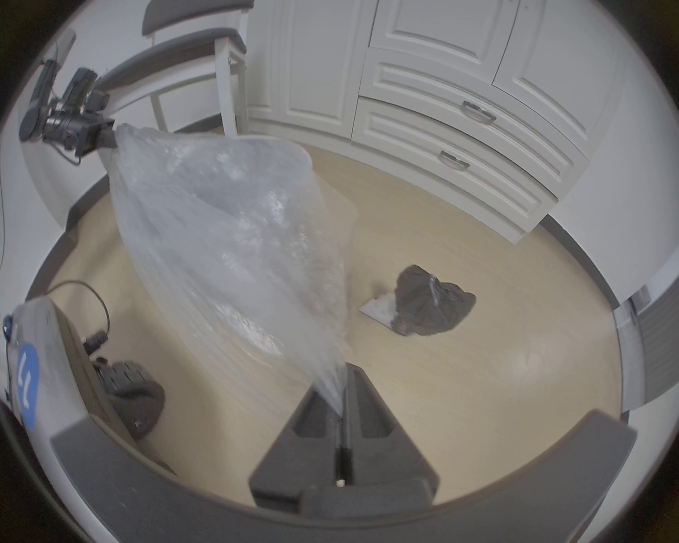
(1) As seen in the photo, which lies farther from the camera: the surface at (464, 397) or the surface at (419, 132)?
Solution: The surface at (419, 132).
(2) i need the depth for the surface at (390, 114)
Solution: 50cm.
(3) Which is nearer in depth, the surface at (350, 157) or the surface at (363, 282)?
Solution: The surface at (363, 282).
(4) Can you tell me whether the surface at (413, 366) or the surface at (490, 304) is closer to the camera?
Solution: The surface at (413, 366).
